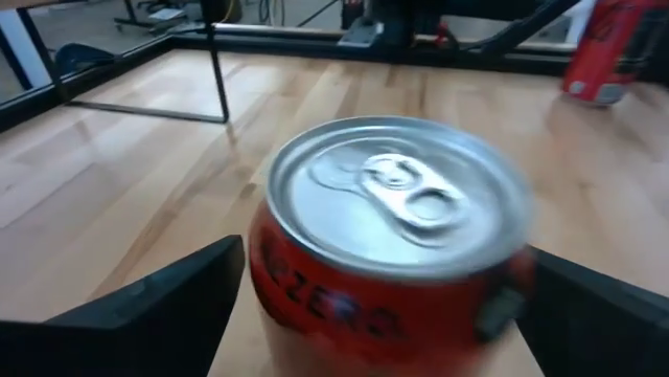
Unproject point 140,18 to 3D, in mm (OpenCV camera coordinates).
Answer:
(-2314, -2040, 3940)

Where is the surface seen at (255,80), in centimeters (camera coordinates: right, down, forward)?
(-11.0, -15.1, 45.6)

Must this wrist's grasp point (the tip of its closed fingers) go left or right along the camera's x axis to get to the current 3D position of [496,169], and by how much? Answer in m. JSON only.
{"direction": "right", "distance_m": 0.026}

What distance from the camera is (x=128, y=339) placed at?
0.185 feet

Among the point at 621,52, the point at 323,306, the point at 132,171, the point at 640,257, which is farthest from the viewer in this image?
the point at 621,52

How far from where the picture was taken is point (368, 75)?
0.470 m

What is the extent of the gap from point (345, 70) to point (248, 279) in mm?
369

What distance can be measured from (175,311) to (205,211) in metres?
0.188

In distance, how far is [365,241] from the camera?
0.204 feet

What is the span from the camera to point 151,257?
0.212 m

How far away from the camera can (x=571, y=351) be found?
7.5cm

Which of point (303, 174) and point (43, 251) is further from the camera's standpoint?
point (43, 251)

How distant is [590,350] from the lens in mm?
70

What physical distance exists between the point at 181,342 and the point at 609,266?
24.4cm

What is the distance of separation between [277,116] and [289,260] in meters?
0.323

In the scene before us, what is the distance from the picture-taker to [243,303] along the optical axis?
0.187m

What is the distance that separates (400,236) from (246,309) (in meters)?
0.146

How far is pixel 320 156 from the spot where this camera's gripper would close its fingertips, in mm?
43

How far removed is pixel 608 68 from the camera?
0.360 meters

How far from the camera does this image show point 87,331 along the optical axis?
0.049 meters

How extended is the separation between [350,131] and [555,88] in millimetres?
466

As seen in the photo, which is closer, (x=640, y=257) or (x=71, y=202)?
(x=640, y=257)

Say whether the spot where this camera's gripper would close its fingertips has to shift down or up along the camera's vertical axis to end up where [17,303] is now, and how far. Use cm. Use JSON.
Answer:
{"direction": "down", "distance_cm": 4.2}

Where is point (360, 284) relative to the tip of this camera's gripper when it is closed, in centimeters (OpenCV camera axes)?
(-0.6, -0.3, -5.1)

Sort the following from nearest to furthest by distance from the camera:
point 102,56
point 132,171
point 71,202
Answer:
point 71,202 → point 132,171 → point 102,56

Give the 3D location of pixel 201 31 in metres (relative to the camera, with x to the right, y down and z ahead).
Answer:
(-0.238, -0.279, 0.586)

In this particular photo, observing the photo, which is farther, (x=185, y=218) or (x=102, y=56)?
(x=102, y=56)
